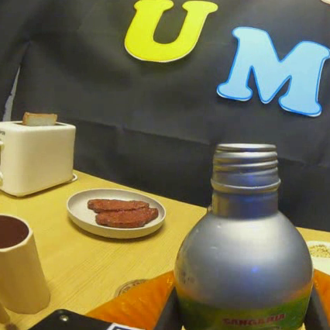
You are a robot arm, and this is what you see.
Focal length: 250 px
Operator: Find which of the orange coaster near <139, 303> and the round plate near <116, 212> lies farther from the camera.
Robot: the round plate
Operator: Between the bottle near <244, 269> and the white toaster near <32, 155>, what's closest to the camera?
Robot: the bottle
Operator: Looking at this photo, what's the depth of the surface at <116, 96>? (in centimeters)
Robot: 83.4 centimeters
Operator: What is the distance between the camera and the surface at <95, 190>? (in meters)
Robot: 0.558 meters
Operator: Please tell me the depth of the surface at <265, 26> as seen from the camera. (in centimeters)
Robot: 67.2 centimeters
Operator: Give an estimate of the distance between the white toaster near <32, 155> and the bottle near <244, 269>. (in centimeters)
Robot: 56.3 centimeters
